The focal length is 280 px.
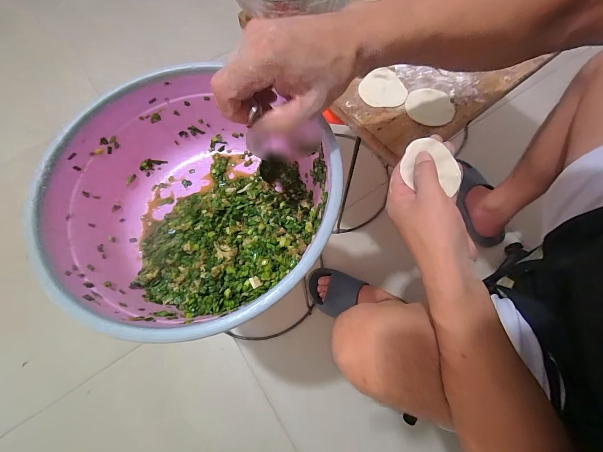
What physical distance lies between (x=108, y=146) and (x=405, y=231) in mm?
349

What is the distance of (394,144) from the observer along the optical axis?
373mm

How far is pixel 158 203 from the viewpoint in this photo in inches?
14.93

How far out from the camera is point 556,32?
0.26 m

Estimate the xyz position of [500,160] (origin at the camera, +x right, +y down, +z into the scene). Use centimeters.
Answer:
(73.5, -24.2, 104.9)

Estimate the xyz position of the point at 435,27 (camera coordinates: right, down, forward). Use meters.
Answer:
(0.112, -0.166, 0.237)

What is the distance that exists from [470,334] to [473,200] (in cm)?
63.4

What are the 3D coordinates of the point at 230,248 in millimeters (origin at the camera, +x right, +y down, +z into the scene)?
(-74, 23, 295)

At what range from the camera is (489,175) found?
108.1 cm

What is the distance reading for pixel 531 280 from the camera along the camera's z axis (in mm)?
452

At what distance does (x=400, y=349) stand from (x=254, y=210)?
0.682ft

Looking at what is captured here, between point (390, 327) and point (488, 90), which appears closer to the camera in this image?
point (390, 327)

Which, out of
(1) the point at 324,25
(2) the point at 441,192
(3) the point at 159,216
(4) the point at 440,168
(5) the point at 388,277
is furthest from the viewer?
(5) the point at 388,277

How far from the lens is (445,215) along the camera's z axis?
0.896 feet

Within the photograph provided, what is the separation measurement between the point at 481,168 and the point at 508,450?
3.507 ft

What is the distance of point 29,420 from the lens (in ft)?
2.19

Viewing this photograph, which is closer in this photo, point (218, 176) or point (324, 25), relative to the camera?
point (324, 25)

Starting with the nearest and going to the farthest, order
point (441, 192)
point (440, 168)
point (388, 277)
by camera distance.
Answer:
point (441, 192) < point (440, 168) < point (388, 277)

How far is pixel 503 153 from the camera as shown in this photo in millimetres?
1037

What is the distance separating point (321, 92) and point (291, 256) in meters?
0.14

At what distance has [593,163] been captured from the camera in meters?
0.45

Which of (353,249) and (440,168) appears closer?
(440,168)

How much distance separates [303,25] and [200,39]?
118.9 cm
